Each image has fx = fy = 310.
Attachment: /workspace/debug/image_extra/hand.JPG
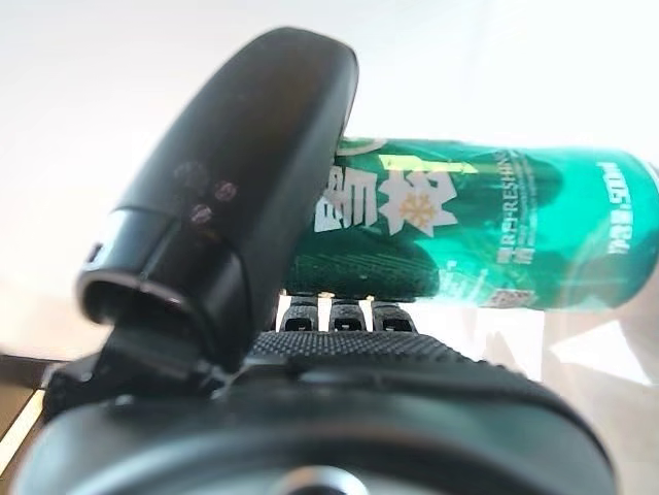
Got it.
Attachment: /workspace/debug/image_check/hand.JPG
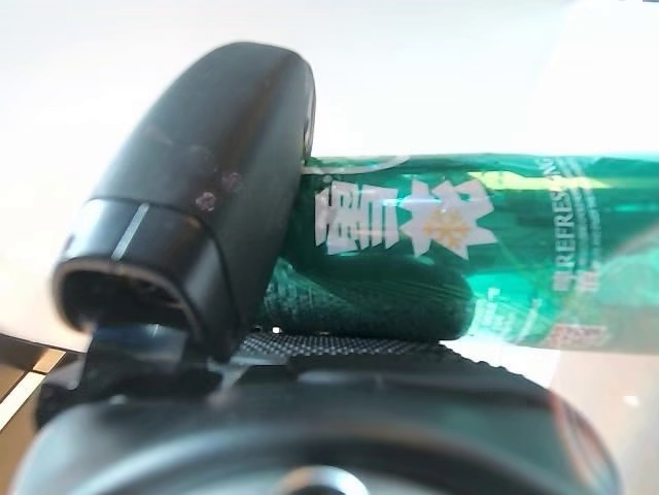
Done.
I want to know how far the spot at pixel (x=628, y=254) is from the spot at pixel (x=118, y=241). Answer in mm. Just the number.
109
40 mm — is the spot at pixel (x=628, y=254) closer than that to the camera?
no
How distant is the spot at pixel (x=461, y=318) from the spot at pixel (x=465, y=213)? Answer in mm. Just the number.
26
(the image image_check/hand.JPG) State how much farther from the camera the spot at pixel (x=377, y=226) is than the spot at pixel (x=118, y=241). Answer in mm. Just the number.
26
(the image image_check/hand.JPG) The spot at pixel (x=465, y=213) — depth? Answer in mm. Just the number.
74
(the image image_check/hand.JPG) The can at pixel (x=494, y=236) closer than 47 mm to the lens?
no
